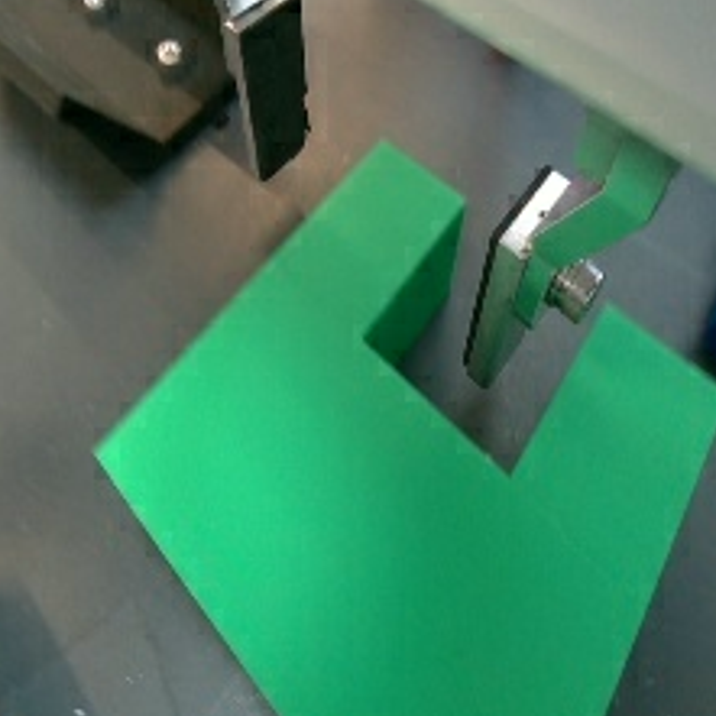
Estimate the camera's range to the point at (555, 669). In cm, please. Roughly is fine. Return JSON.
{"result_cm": 9}
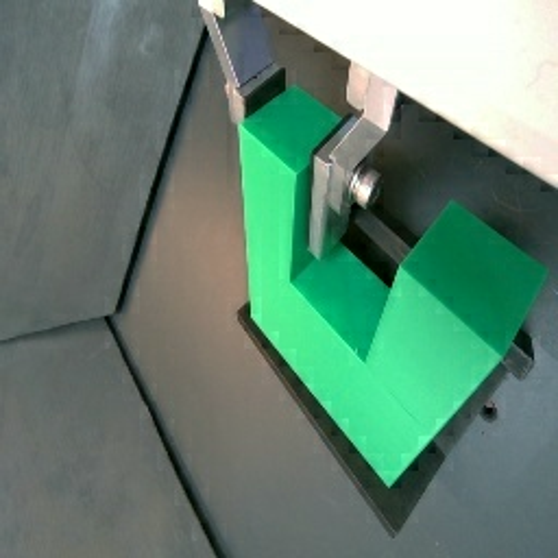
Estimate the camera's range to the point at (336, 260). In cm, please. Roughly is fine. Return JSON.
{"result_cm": 15}
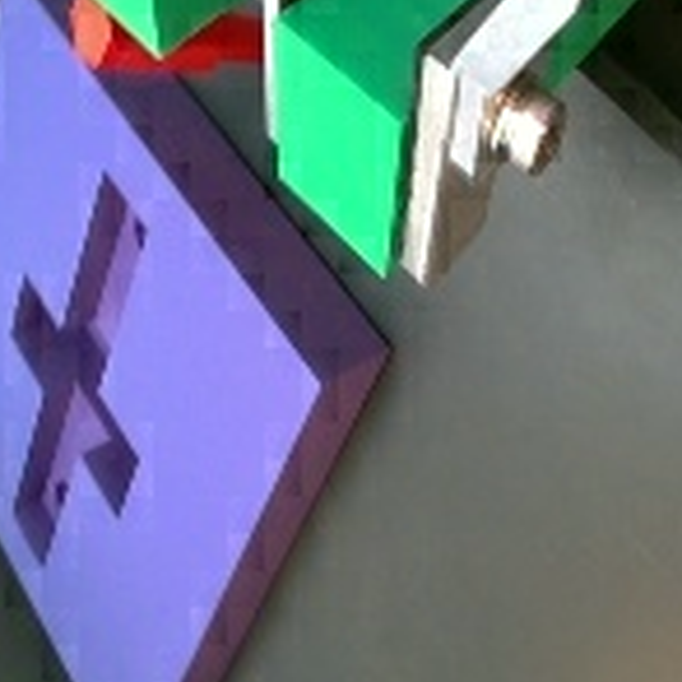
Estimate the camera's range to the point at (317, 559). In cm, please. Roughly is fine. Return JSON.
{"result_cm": 36}
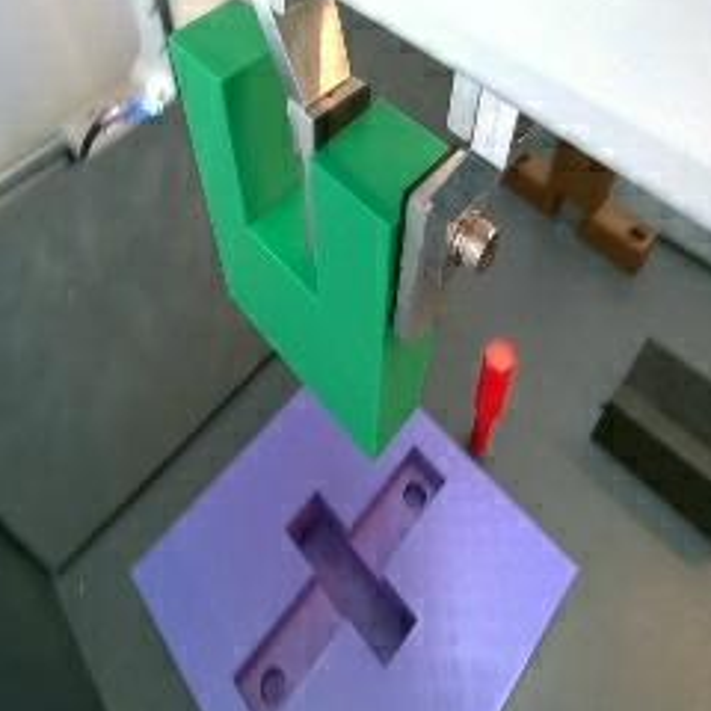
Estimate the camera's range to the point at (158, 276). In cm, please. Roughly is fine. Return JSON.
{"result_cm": 43}
